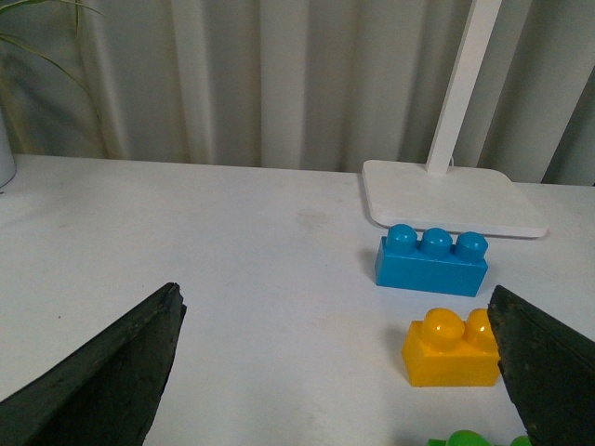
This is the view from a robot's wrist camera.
How far are the gripper fingertips from the yellow block? [cm] Just the number. Answer: 19.5
